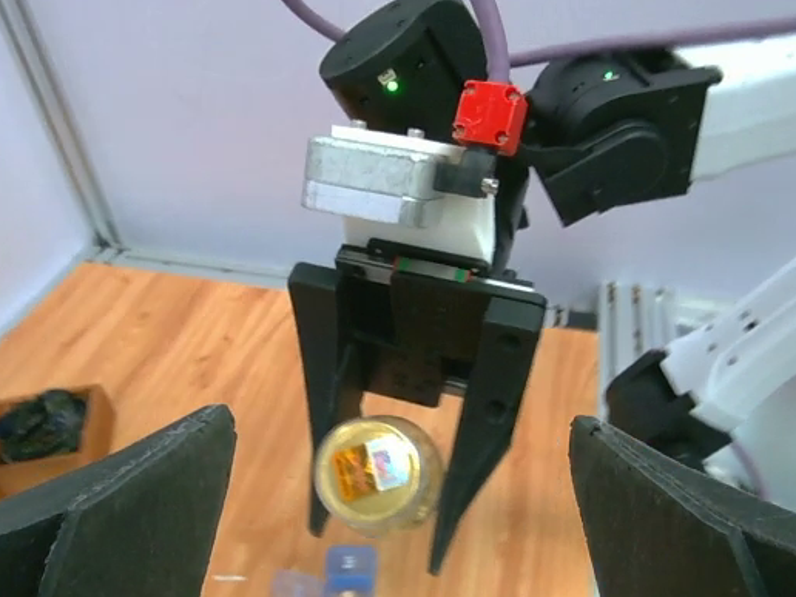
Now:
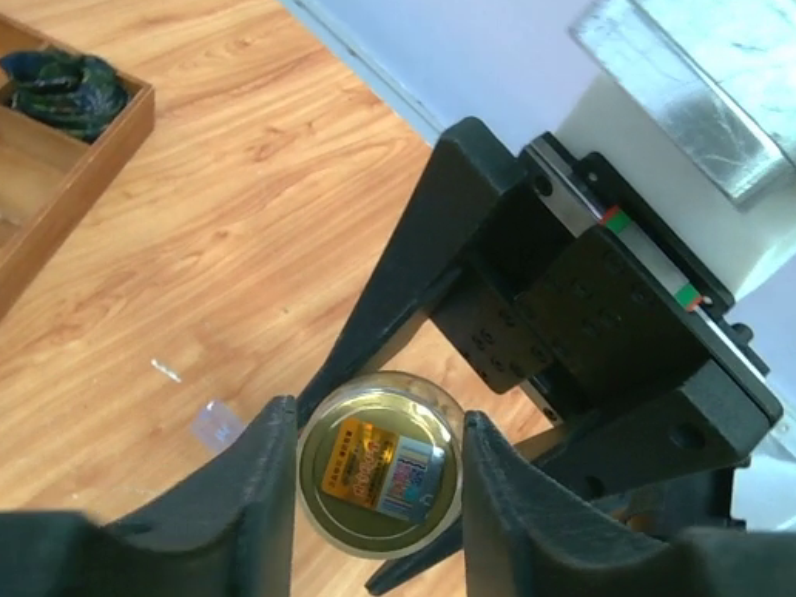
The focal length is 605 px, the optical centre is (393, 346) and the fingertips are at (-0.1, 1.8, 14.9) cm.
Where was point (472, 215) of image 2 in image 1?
[330, 310]
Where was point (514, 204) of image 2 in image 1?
[351, 289]
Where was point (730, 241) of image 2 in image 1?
[455, 237]
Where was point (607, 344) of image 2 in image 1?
[452, 327]
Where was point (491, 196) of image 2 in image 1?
[330, 293]
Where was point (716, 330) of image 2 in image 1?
[487, 281]
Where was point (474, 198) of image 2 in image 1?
[324, 301]
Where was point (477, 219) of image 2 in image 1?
[334, 310]
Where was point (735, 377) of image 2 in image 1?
[509, 297]
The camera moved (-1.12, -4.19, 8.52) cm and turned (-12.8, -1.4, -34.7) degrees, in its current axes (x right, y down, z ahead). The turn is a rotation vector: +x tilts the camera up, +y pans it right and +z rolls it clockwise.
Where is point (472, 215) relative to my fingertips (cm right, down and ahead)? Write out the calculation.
Match in image 1: (330, 310)
Lens distortion: small
Without the rotation = (330, 310) rotated by (12.8, 1.4, 34.7) degrees = (416, 152)
Disparity in y = 152 - 215 = -63 px
Pixels from centre = 152 - 346 = -194 px
Depth = (focal length * move down - pixels from centre * move ahead) / disparity = (605 * (-4.19) - (-194) * 8.52) / (-63) = (-2534.95 - (-1652.88)) / (-63) = -882.07 / (-63) = 14.0 cm
Right of the camera = (x - centre x) * depth / focal length = (472 - 393) * 14.0 / 605 = 1.8 cm
Down from the camera = (y - centre y) * depth / focal length = (215 - 346) * 14.0 / 605 = -3.0 cm
Offset = (right, down, depth) - fingertips = (1.8, -3.0, 14.0) - (-0.1, 1.8, 14.9) = (1.9, -4.8, -0.9) cm
If I closed now, would that point be between the fingertips? no
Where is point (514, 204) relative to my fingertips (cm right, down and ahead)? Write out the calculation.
Match in image 1: (351, 289)
Lens distortion: small
Without the rotation = (351, 289) rotated by (12.8, 1.4, 34.7) degrees = (446, 145)
Disparity in x = 446 - 514 = -68 px
Pixels from centre = 446 - 393 = 53 px
Depth = (focal length * move right - pixels from centre * move ahead) / disparity = (605 * (-1.12) - 53 * 8.52) / (-68) = (-677.6 - 451.56) / (-68) = -1129.16 / (-68) = 16.6 cm
Right of the camera = (x - centre x) * depth / focal length = (514 - 393) * 16.6 / 605 = 3.3 cm
Down from the camera = (y - centre y) * depth / focal length = (204 - 346) * 16.6 / 605 = -3.9 cm
Offset = (right, down, depth) - fingertips = (3.3, -3.9, 16.6) - (-0.1, 1.8, 14.9) = (3.4, -5.7, 1.7) cm
If I closed now, would that point be between the fingertips? no
